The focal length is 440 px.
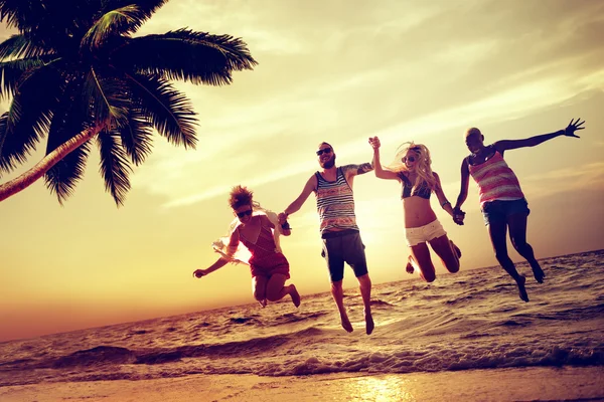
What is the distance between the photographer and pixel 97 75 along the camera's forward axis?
35.1 ft

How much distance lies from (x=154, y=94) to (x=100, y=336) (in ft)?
129

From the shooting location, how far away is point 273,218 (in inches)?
277

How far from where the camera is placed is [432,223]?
6.71m

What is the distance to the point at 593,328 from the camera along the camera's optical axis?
8.16 metres

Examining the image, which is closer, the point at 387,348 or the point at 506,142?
the point at 506,142

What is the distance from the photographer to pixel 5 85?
38.9 ft

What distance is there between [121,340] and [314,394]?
30.8 m

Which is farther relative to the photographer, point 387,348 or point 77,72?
point 77,72

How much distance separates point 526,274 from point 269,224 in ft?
83.8

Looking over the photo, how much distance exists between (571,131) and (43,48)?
12.1m

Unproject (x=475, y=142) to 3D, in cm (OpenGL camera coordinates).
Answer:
(265, 90, -678)

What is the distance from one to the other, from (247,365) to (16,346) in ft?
138

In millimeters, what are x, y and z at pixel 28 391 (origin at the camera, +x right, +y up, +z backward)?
(-6181, -4314, -10062)

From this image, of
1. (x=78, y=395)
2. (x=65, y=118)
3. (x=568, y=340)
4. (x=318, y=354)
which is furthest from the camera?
(x=65, y=118)

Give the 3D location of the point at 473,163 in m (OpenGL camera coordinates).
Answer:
(2.72, 0.60, -7.05)

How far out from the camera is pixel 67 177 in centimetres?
1382

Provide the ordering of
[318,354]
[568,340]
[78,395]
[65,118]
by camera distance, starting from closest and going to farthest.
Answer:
[568,340] → [78,395] → [318,354] → [65,118]

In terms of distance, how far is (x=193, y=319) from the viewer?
2025 inches

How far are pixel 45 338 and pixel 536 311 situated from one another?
62.9 meters

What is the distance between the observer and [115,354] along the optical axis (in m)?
18.5

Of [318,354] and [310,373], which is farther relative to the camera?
[318,354]

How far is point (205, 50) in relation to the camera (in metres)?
11.4
